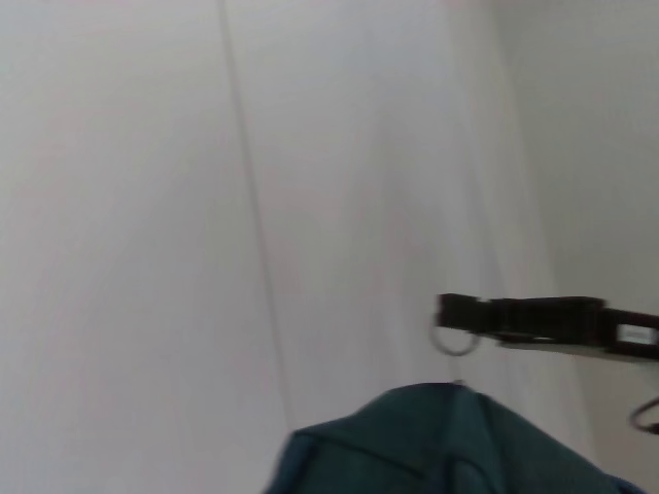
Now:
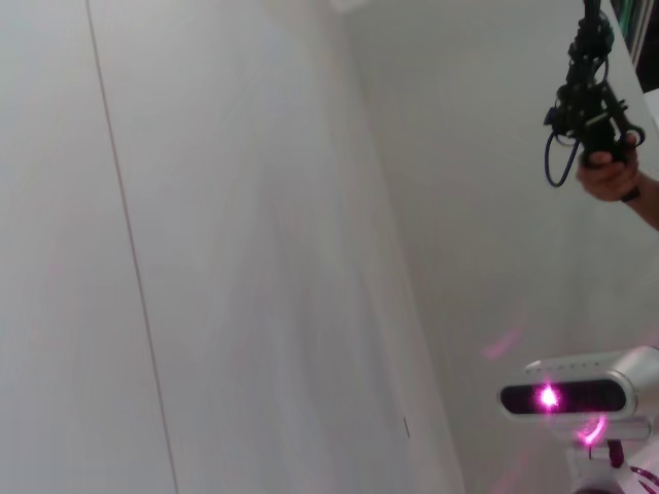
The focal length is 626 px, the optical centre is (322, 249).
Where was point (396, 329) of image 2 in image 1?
[531, 272]
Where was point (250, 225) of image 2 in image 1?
[377, 155]
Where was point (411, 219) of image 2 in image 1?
[558, 160]
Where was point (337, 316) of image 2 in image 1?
[463, 250]
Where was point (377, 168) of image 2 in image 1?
[524, 106]
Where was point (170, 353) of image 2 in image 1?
[292, 263]
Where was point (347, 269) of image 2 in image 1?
[479, 206]
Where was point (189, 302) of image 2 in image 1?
[312, 220]
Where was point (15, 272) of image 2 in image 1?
[162, 178]
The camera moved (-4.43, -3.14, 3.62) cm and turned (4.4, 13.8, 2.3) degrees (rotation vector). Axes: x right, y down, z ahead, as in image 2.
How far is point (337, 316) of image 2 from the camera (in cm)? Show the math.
Match in image 1: (463, 250)
Lens distortion: small
Corrected for the turn = (463, 250) rotated by (-4.4, -13.8, -2.3) degrees = (311, 295)
Parallax in x = 311 - 337 = -26 px
Pixels from centre = 311 - 322 = -11 px
Depth = (focal length · move right - pixels from centre · move ahead) / parallax = (626 · (-4.43) - (-11) · 3.62) / (-26) = (-2773.18 - (-39.82)) / (-26) = -2733.36 / (-26) = 105.1 cm
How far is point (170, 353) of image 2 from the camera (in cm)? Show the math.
Match in image 1: (292, 263)
Lens distortion: small
Corrected for the turn = (292, 263) rotated by (-4.4, -13.8, -2.3) degrees = (137, 317)
Parallax in y = 317 - 353 = -36 px
Pixels from centre = 317 - 249 = 68 px
Depth = (focal length · move down - pixels from centre · move ahead) / parallax = (626 · (-3.14) - 68 · 3.62) / (-36) = (-1965.64 - 246.16) / (-36) = -2211.8 / (-36) = 61.4 cm
